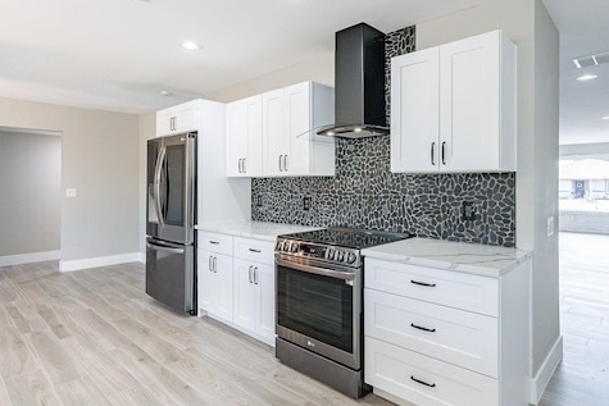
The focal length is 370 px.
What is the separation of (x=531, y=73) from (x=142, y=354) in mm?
3595

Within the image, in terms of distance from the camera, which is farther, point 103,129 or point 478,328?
point 103,129

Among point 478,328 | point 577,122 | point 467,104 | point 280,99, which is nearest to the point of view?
point 478,328

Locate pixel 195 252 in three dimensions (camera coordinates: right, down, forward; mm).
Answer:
(-1126, 514, 4030)

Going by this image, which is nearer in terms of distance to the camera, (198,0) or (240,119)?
(198,0)

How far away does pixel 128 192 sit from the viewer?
6.91 meters

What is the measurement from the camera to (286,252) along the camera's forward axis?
9.35 ft

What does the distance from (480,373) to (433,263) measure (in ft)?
1.97

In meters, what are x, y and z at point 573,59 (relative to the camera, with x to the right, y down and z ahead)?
(2.67, -1.42, 3.42)

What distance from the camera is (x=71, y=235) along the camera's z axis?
20.8ft

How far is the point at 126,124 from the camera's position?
6.83 m

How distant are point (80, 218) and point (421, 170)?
5.91 meters

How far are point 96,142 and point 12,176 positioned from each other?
1570 millimetres

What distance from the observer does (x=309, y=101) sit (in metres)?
3.27

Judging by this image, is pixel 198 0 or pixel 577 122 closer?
pixel 198 0

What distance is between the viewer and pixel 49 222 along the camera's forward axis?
23.6ft

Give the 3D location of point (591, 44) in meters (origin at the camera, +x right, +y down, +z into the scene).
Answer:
(2.54, -1.41, 3.04)

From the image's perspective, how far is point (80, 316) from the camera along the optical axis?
414cm

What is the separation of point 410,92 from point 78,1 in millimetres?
2400

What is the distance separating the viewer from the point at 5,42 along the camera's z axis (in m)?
3.44

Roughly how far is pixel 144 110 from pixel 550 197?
20.6 feet

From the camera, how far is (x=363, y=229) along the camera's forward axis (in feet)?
10.8

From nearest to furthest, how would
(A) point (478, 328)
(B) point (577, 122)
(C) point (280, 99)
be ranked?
(A) point (478, 328) < (C) point (280, 99) < (B) point (577, 122)
